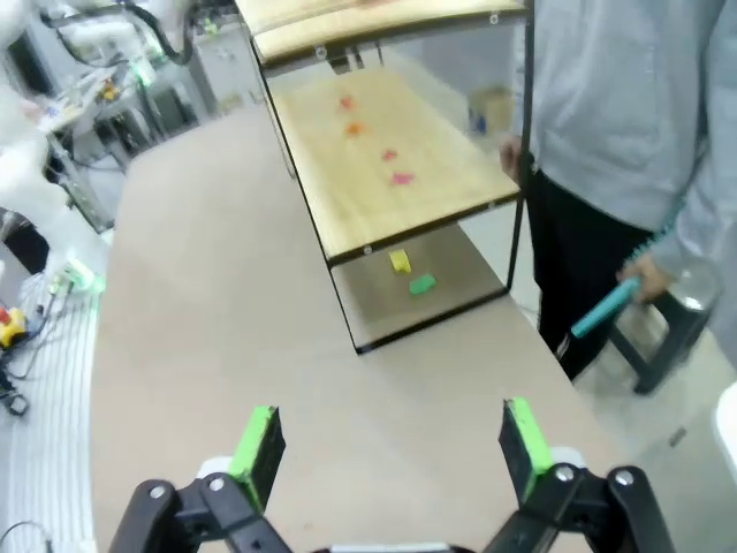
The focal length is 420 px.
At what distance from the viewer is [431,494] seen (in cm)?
36.8

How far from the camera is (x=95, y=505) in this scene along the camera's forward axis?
396mm

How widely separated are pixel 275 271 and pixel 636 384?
1.253m

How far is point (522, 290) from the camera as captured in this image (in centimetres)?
150.5

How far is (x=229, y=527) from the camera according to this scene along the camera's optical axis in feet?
0.262

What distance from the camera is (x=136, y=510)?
0.078 metres

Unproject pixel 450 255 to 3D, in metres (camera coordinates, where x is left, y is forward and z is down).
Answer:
(-0.116, 0.560, -0.041)

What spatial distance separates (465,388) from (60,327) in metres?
0.923

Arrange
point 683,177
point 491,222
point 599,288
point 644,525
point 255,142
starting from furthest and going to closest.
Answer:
1. point 491,222
2. point 255,142
3. point 599,288
4. point 683,177
5. point 644,525

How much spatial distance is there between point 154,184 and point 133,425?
0.578 meters

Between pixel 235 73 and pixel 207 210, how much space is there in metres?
1.933

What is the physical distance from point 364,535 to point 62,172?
264.1 centimetres

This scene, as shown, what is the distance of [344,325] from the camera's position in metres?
0.518

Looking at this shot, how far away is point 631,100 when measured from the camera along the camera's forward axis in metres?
0.432

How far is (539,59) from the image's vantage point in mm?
544

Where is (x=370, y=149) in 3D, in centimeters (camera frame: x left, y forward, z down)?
(-0.5, 46.9, -15.9)

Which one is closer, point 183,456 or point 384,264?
point 183,456

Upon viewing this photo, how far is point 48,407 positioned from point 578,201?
1093mm

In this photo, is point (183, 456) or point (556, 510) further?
point (183, 456)

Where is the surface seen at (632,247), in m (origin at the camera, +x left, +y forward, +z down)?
(-0.451, 0.602, -0.065)

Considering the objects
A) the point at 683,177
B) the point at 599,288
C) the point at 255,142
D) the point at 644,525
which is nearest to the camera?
the point at 644,525

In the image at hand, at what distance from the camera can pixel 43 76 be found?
3208 millimetres
